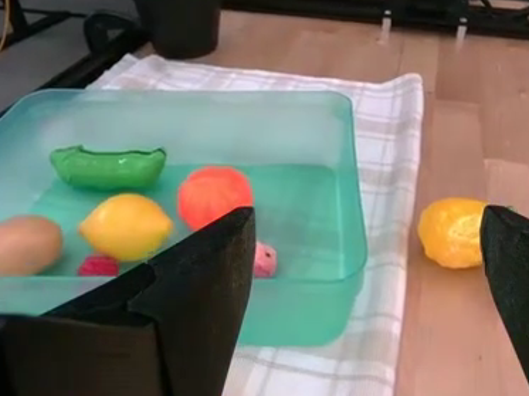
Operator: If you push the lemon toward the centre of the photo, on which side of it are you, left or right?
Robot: Left.
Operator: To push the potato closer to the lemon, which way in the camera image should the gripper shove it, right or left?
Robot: Right.
